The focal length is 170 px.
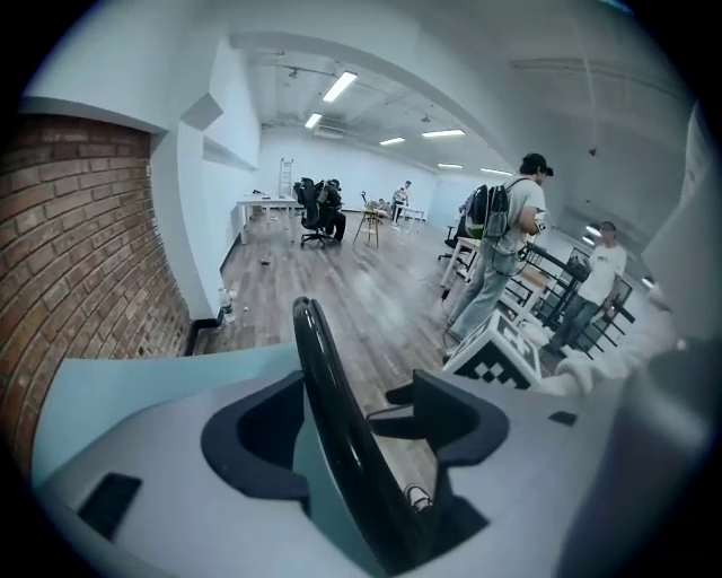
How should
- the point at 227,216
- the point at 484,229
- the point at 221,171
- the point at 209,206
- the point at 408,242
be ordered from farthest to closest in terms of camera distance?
the point at 408,242 → the point at 227,216 → the point at 221,171 → the point at 209,206 → the point at 484,229

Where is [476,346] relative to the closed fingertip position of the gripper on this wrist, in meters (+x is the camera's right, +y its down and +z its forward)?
(0.089, -0.006, 0.012)

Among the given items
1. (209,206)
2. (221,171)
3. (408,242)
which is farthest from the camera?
(408,242)

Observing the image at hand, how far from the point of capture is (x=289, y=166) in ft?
16.236

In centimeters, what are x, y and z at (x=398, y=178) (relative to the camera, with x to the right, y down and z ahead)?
(150.2, -424.1, 581.4)

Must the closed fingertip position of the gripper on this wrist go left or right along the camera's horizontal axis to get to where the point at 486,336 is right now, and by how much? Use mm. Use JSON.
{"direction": "right", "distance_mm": 95}

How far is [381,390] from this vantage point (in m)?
1.035

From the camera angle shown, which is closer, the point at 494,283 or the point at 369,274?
the point at 494,283

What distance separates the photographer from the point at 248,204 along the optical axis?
240.2cm

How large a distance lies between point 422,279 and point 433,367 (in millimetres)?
1536

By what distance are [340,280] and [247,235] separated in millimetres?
2536

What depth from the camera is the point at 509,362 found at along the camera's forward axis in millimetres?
102

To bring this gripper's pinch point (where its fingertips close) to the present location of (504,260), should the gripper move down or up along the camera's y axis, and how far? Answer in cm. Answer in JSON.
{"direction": "up", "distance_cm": 27.8}

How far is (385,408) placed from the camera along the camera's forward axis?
0.930 meters

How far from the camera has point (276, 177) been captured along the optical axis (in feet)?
16.413

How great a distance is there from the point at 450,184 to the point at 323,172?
4.756 m

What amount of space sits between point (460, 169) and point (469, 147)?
94.4 centimetres

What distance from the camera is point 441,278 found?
2.646 meters

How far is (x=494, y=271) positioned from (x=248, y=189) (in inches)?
215.50

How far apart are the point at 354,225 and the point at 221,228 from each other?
3.579 metres

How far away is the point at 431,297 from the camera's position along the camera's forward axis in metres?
2.101

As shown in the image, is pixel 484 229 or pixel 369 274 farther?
pixel 369 274

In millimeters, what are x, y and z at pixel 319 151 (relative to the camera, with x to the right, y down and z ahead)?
(-1391, -4804, 4942)

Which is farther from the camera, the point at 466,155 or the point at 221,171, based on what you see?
the point at 466,155

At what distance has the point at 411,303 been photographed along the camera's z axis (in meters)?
1.939

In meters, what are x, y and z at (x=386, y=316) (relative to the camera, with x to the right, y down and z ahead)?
(0.266, 0.276, 1.676)

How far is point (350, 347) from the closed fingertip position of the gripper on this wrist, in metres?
1.262
